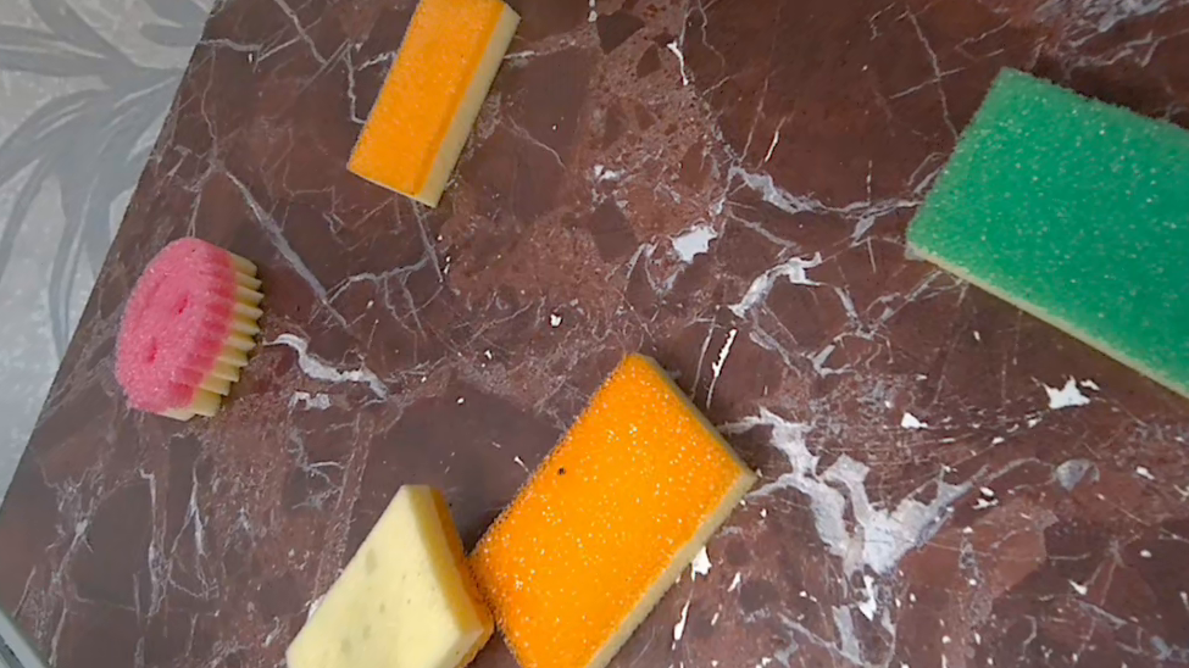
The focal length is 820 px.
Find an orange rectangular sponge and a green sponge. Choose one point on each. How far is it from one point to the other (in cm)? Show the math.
Orange rectangular sponge: pixel (623, 502), depth ≈ 32.3 cm
Green sponge: pixel (1184, 249), depth ≈ 24.5 cm
Gap in the image plane ≈ 19.2 cm
Depth gap = 32.3 - 24.5 = 7.8 cm
Straight-line distance = √(gap in the image plane² + depth gap²) = √(19.2² + 7.8²) = 20.7 cm
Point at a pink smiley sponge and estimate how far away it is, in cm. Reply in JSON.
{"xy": [192, 315], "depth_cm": 50.4}
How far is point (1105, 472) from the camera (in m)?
0.26
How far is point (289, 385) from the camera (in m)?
0.49
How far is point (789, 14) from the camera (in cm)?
37.8
